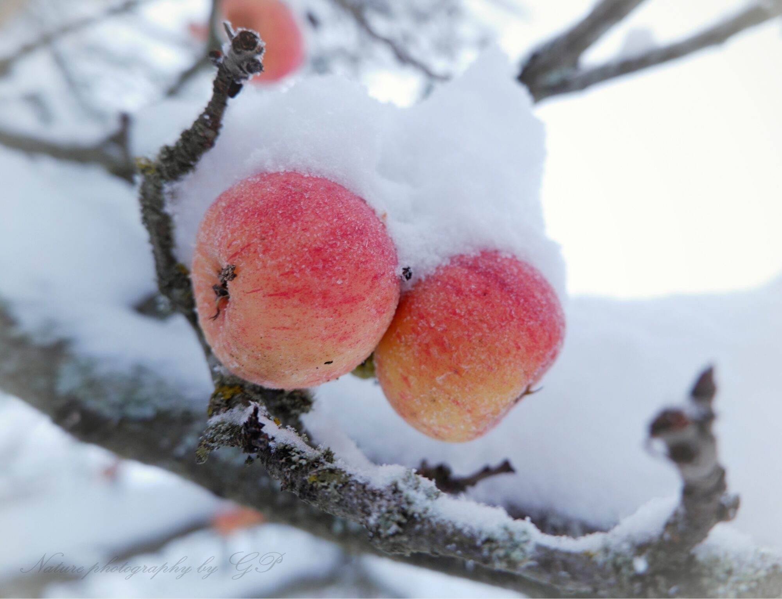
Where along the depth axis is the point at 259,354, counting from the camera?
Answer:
Around 15.5 centimeters
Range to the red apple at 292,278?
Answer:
Around 14.7 centimeters
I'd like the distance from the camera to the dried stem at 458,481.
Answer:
Around 19.8 centimeters
